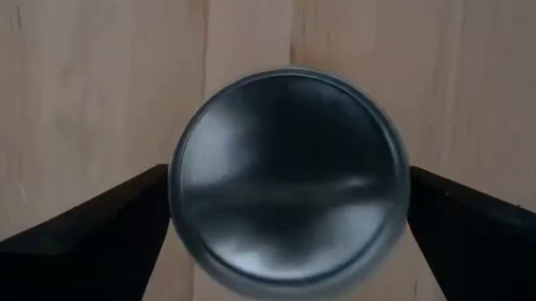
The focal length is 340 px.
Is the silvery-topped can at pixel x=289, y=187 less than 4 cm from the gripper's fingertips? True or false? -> true
